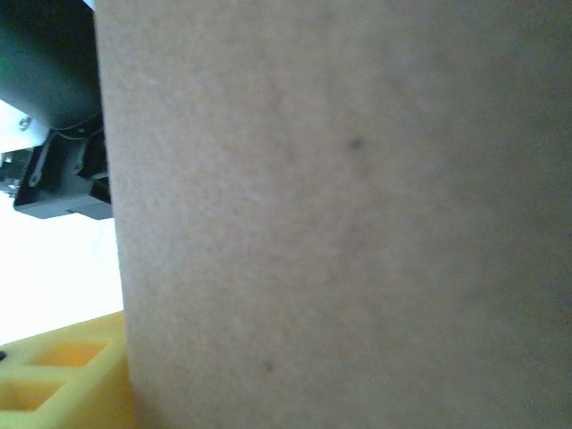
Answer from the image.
Where does the brown cardboard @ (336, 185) sit relative to the end effector, in its frame, along all three axes? -> right 5 millimeters / up 57 millimeters / back 34 millimeters
